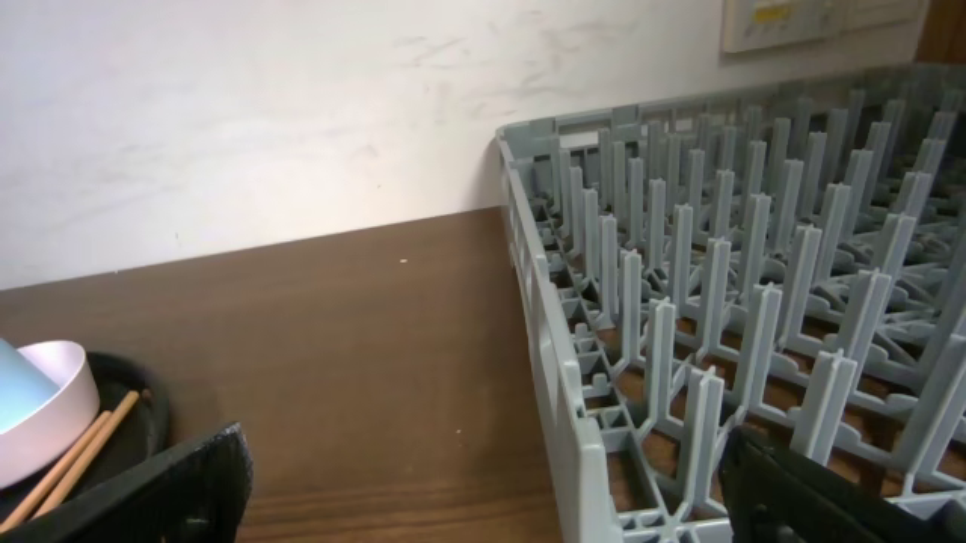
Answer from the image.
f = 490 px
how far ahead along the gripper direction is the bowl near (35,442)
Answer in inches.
Around 6.5 in
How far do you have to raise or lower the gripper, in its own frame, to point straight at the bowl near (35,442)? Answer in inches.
Down 6.4 in
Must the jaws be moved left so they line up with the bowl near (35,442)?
Yep
